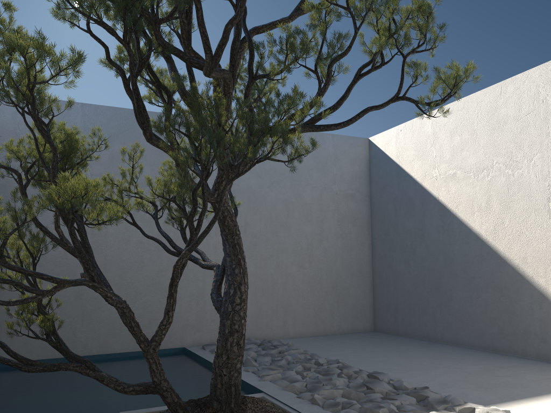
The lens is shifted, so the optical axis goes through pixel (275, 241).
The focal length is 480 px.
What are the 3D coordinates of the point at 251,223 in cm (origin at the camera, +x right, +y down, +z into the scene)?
(-30, -22, 600)

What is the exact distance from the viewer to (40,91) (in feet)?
6.46

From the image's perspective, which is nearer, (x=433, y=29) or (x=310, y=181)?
(x=433, y=29)

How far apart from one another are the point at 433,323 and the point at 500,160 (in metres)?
2.01

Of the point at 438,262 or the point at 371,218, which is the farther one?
the point at 371,218

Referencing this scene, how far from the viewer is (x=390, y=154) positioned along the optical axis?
21.0ft

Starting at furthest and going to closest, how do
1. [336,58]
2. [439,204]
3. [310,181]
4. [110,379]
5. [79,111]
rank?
[310,181], [439,204], [79,111], [110,379], [336,58]

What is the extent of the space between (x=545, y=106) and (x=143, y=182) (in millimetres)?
4188

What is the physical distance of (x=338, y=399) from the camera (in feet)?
10.4

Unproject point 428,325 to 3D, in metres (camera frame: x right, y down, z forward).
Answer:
(1.84, 1.02, 5.73)

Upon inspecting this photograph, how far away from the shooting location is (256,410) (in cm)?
274

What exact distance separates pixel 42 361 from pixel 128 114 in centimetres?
284

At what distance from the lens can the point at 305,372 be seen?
157 inches

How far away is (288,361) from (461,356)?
1.72m

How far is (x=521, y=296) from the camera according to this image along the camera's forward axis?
15.1ft

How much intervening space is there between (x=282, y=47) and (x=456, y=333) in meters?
4.14

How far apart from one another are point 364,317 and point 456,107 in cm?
298

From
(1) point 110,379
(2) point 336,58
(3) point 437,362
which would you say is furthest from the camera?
(3) point 437,362

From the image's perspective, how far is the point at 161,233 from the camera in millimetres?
3123

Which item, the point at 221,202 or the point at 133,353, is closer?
the point at 221,202

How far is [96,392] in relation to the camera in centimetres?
370

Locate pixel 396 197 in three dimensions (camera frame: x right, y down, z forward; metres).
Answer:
(1.60, -0.57, 6.28)

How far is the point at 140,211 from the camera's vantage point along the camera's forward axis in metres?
5.43
